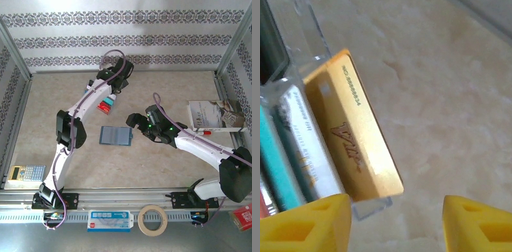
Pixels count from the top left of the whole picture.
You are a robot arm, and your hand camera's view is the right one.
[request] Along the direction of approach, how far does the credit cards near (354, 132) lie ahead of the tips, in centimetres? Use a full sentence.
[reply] Projected onto the approach axis, the distance from the fingertips to the credit cards near (354, 132) comes to 6.3 cm.
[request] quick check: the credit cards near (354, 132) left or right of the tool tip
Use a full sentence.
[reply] In this image, the credit cards near (354, 132) sits on the gripper's left.
